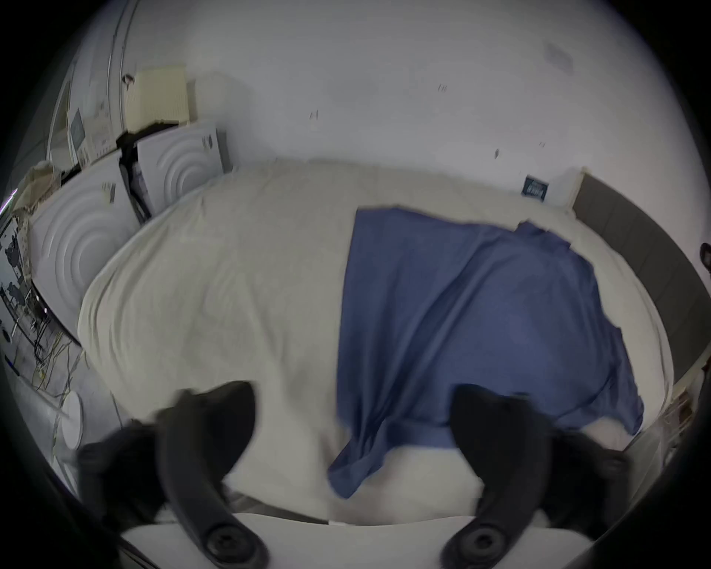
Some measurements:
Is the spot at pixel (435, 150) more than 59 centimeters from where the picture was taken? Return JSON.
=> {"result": true}
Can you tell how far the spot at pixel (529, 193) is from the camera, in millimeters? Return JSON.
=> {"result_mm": 886}
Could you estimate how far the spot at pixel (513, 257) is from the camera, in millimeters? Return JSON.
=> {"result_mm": 370}
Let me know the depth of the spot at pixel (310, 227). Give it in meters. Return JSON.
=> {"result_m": 0.418}
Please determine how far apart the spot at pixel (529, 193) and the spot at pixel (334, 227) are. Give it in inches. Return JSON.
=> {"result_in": 48.7}
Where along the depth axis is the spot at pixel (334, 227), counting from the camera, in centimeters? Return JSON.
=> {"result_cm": 41.8}
